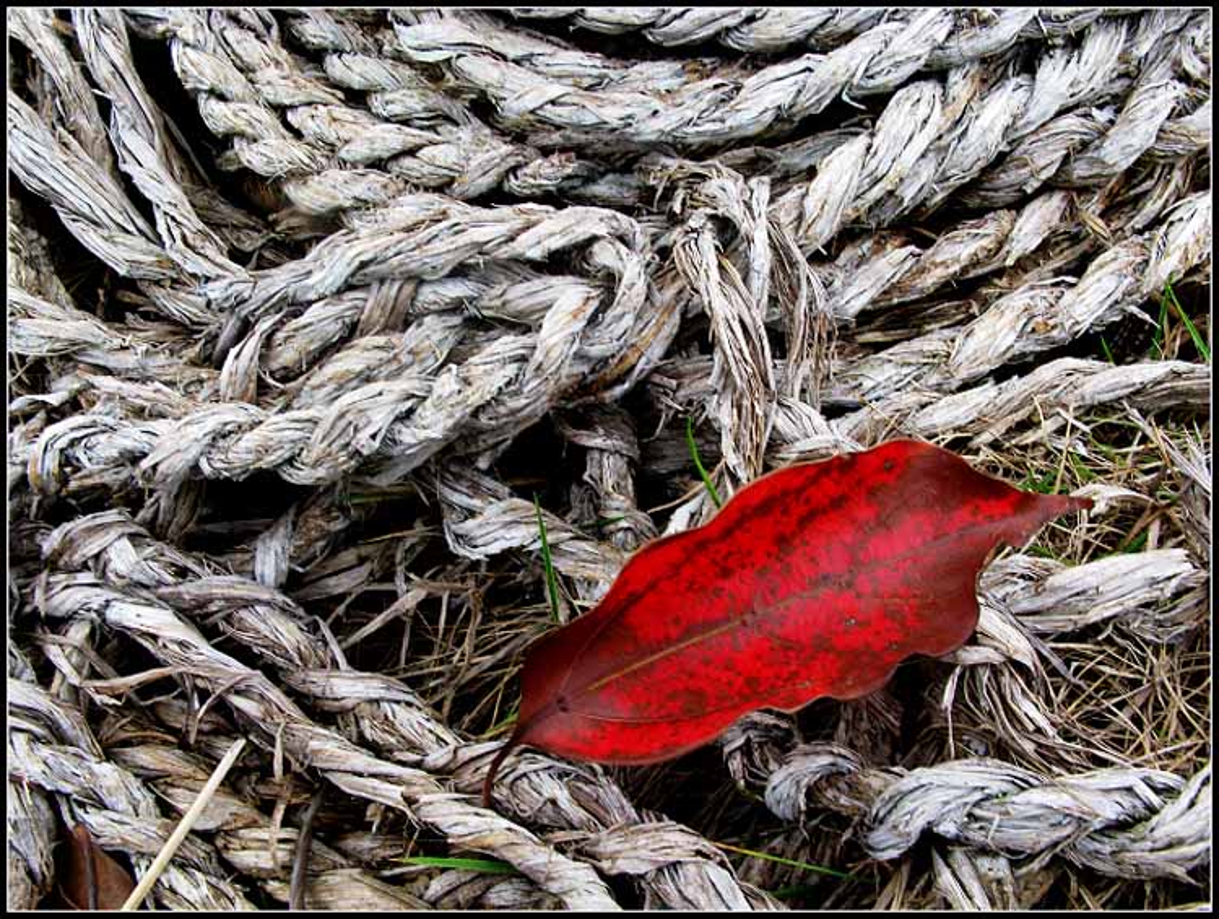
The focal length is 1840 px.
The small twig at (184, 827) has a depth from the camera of 30.1 centimetres.
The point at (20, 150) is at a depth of 34.7 centimetres.
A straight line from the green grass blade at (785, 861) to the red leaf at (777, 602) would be 4.5 centimetres long.
